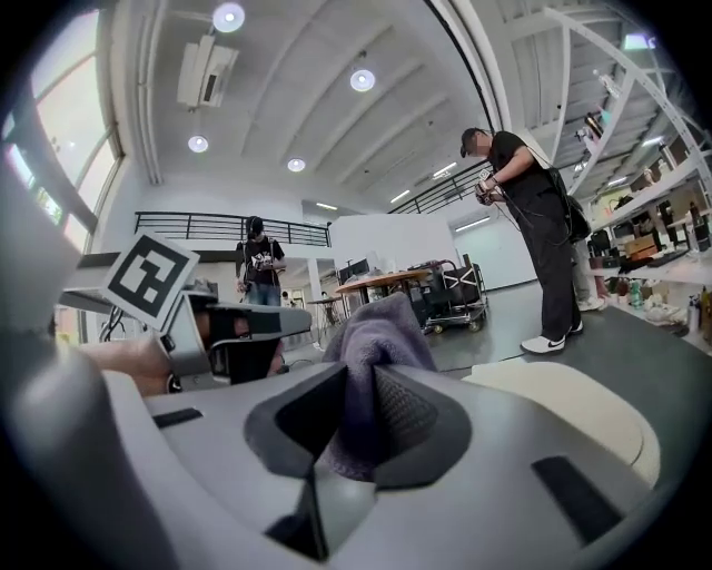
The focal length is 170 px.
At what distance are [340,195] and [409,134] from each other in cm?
367.2

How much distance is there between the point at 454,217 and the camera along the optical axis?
4.178 m

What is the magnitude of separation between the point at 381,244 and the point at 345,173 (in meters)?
3.939

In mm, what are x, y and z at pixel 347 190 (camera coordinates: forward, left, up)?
(7125, 432, 4057)

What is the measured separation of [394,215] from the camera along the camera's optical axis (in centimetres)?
401.7

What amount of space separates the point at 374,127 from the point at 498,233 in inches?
196.68

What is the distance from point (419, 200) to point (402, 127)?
2482 millimetres

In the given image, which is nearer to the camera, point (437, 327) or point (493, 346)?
point (493, 346)

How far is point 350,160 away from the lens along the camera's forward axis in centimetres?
556.7

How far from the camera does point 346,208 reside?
714.9 cm

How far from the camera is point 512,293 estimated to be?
9.926 ft

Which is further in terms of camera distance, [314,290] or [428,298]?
[314,290]

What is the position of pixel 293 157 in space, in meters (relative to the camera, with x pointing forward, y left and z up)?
(5.001, 2.272, 4.358)

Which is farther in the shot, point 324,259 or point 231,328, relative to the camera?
point 324,259

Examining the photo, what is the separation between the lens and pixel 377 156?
17.532ft

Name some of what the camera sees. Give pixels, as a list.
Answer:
- cloth [377,334]
- bin lid [567,408]

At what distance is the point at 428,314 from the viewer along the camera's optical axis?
1.998 m

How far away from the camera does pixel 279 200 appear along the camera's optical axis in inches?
206.74
